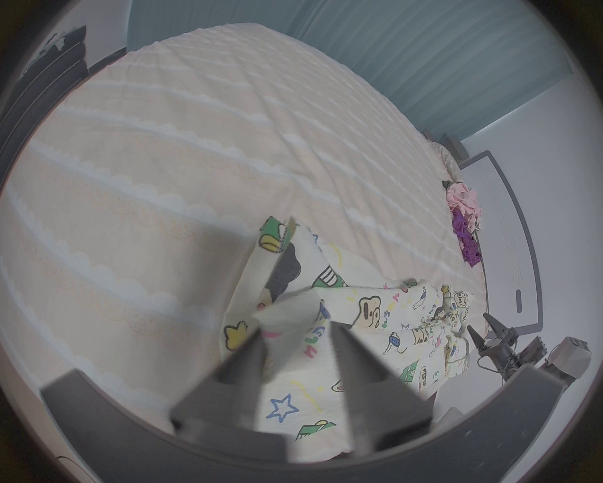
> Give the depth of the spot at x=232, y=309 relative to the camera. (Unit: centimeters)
10.4
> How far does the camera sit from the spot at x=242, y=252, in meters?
0.132
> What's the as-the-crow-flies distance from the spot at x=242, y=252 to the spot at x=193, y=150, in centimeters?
11.7
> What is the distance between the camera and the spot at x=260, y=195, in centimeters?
15.5
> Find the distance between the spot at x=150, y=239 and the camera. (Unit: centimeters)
9.9
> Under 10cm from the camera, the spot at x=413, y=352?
no
